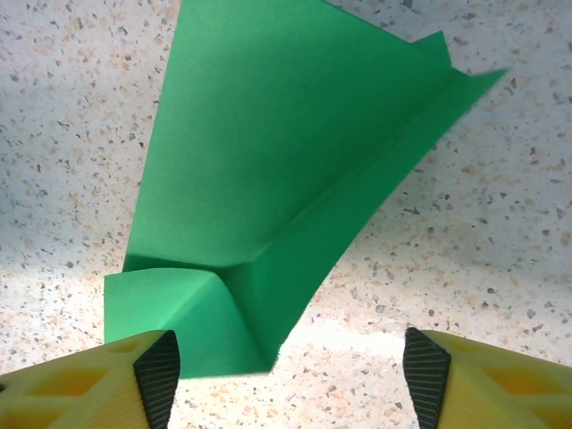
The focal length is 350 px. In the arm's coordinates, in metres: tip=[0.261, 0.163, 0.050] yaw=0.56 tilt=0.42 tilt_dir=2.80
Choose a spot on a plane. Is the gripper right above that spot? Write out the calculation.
Plane: pixel (268, 171)
Where the gripper would land: (322, 291)
Gap right in the picture ≈ -0.018 m
Gap up in the picture ≈ 0.047 m
Picture right, in the arm's axes = (cos(yaw), sin(yaw)) = (cos(0.56), sin(0.56)) = (0.847, 0.531)
Picture up, in the arm's axes = (-sin(yaw), cos(yaw)) = (-0.531, 0.847)
Move = gap right × picture right + gap up × picture up = -0.018 × (0.847, 0.531) + 0.047 × (-0.531, 0.847) = (-0.040, 0.030) m
New position = tip + move = (0.261, 0.163) + (-0.040, 0.030) = (0.221, 0.193) m
Distance to move = √((-0.040)² + 0.030²) = 0.050 m
Lined up (within 0.02 m)? 0.050 ≥ 0.02, so no
